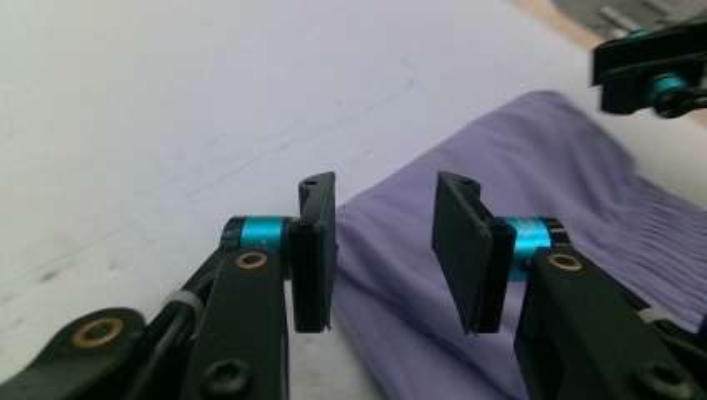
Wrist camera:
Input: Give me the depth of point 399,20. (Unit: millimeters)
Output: 288 mm
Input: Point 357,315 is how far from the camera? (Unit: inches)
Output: 5.5 in
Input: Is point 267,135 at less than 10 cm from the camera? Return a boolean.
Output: False
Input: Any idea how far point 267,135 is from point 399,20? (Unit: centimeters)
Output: 17.1 cm
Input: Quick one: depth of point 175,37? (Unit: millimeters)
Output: 213 mm
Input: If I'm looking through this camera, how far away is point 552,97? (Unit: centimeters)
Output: 25.5 cm
